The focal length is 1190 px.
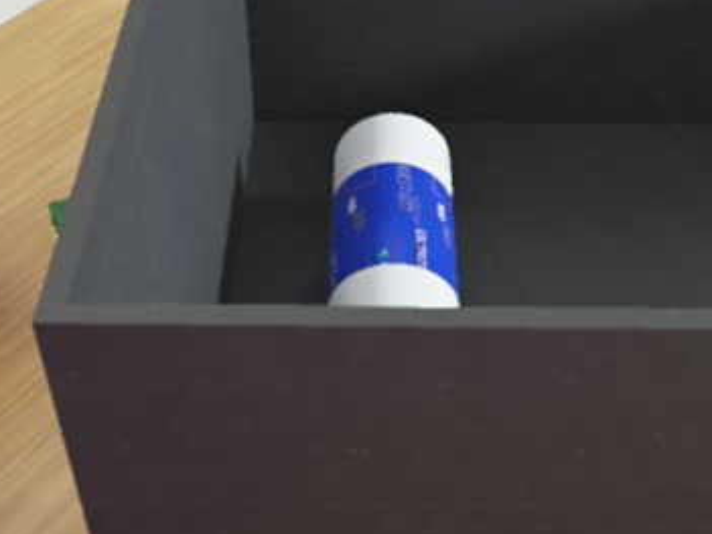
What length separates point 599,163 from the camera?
2.218ft

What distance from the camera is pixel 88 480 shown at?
1.009ft

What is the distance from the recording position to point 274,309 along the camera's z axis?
0.27 m

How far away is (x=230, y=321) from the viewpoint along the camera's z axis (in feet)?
0.89

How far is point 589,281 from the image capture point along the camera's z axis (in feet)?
1.98

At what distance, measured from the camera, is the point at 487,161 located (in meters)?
0.68

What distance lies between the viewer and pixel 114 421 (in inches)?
11.49
